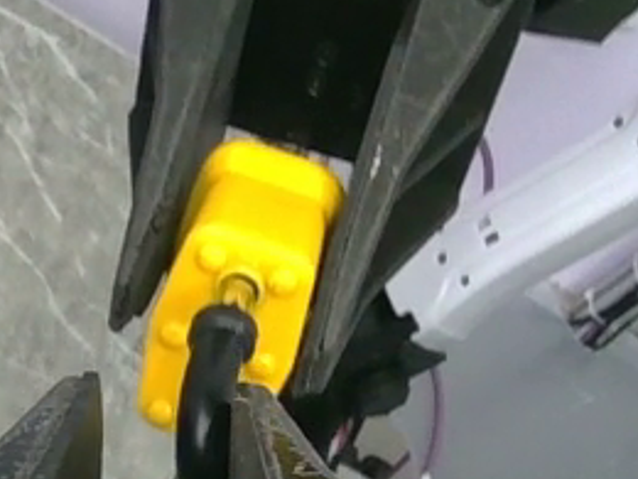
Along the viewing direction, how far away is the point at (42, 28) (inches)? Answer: The point at (42, 28) sits about 32 in away.
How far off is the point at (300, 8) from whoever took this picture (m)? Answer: Maybe 0.24 m.
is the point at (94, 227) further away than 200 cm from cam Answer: No.
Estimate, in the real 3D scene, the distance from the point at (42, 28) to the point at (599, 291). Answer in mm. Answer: Roughly 522 mm.
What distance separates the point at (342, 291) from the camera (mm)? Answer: About 190 mm from the camera.
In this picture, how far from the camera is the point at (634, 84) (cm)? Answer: Looks like 84 cm.
